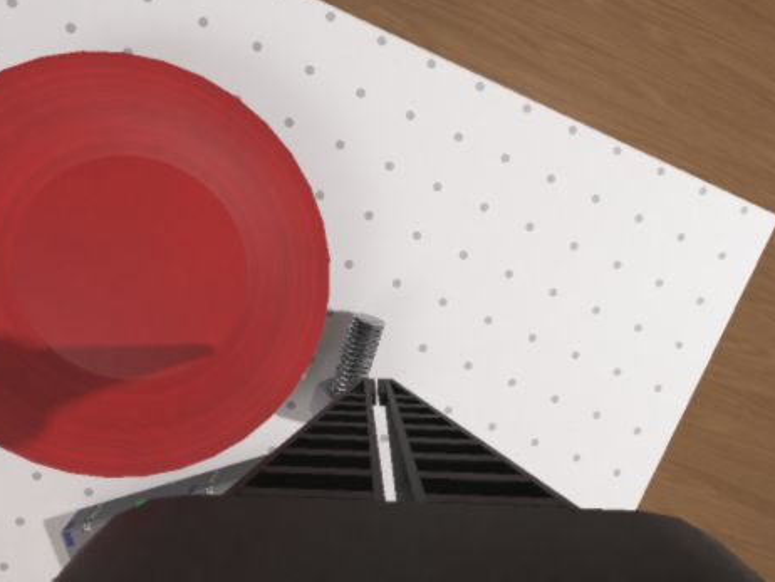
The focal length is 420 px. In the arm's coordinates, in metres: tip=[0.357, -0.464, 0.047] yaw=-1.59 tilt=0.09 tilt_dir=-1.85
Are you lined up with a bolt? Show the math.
Bolt: at (351, 359)
Going straight down, the gripper lands at: (359, 332)
Offset right in the image ≈ -0.005 m
Offset up in the image ≈ -0.015 m
Image right, in the arm's axes = (cos(yaw), sin(yaw)) = (cos(-1.59), sin(-1.59)) = (-0.019, -1.000)
Image up, in the arm's axes = (-sin(yaw), cos(yaw)) = (1.000, -0.019)
Move = offset right × image right + offset up × image up = -0.005 × (-0.019, -1.000) + (-0.015) × (1.000, -0.019) = (-0.015, 0.005) m
Target = tip + move = (0.357, -0.464) + (-0.015, 0.005) = (0.342, -0.459) m
Distance to move = √((-0.015)² + 0.005²) = 0.016 m
Lined up (within 0.02 m)? 0.016 < 0.02, so yes
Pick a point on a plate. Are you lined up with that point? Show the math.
Plate: at (114, 264)
Going straight down, the gripper lands at: (359, 332)
Offset right in the image ≈ -0.140 m
Offset up in the image ≈ 0.033 m
Image right, in the arm's axes = (cos(yaw), sin(yaw)) = (cos(-1.59), sin(-1.59)) = (-0.019, -1.000)
Image up, in the arm's axes = (-sin(yaw), cos(yaw)) = (1.000, -0.019)
Move = offset right × image right + offset up × image up = -0.140 × (-0.019, -1.000) + 0.033 × (1.000, -0.019) = (0.036, 0.139) m
Target = tip + move = (0.357, -0.464) + (0.036, 0.139) = (0.393, -0.325) m
Distance to move = √(0.036² + 0.139²) = 0.144 m
Lined up (within 0.02 m)? 0.144 ≥ 0.02, so no
